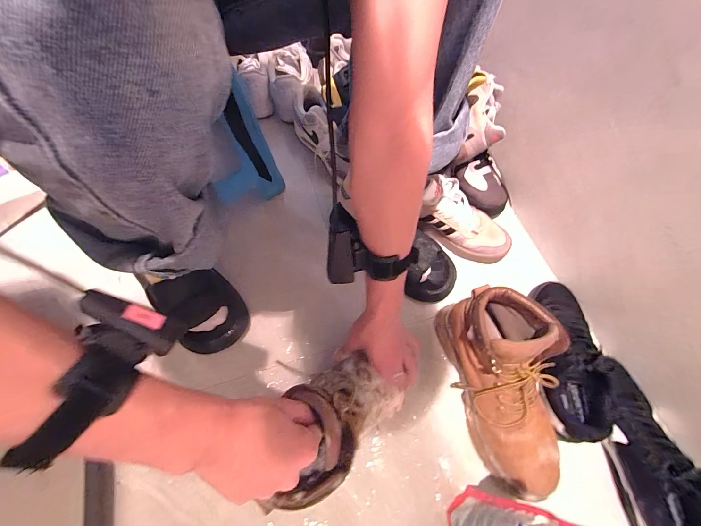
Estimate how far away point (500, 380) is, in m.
0.372
